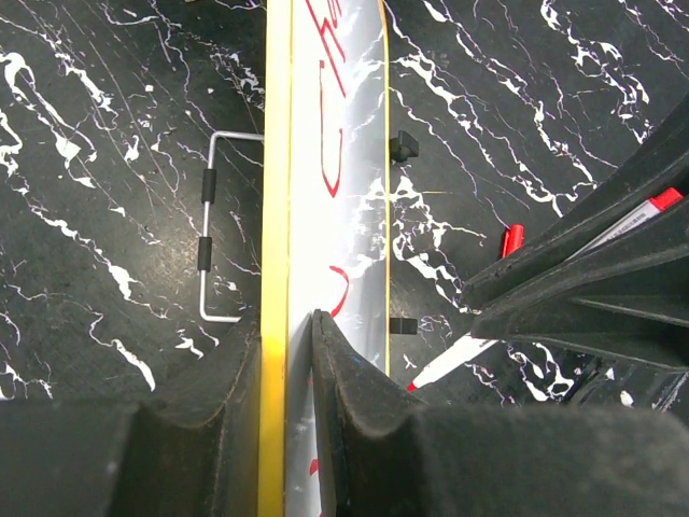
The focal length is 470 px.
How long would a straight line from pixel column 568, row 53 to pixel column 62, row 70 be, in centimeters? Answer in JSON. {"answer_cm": 46.9}
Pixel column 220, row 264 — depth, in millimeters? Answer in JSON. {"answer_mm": 364}
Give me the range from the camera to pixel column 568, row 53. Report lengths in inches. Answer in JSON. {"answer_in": 19.2}
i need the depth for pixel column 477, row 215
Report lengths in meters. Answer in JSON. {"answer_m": 0.438}
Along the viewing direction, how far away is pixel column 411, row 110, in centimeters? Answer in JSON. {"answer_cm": 42.9}
